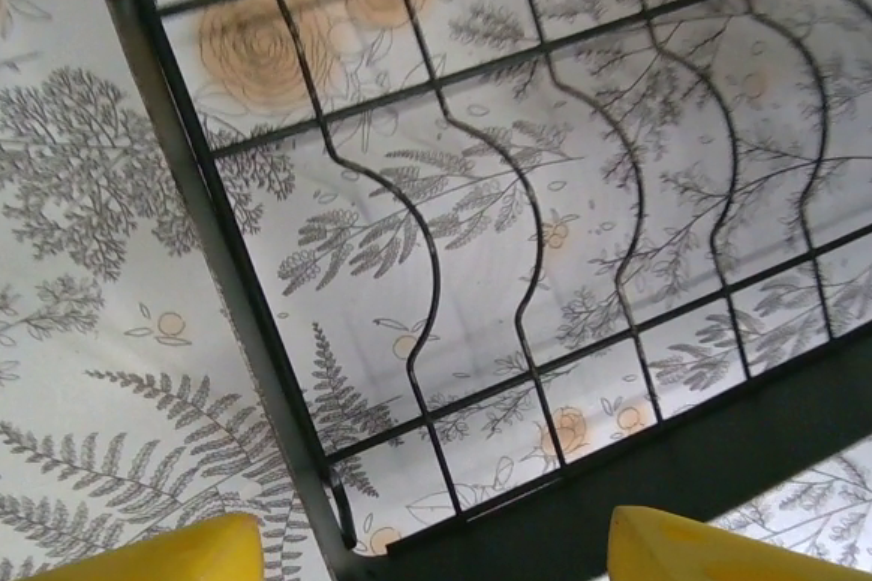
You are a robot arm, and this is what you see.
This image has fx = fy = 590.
**Question:** To aim straight at the dish rack at (471, 571), how far up or down in the gripper's frame should the gripper travel?
**Answer:** Down: 0.056 m

**Question:** What's the remaining forward stroke to the dish rack at (471, 571)?
**Answer:** 0.043 m

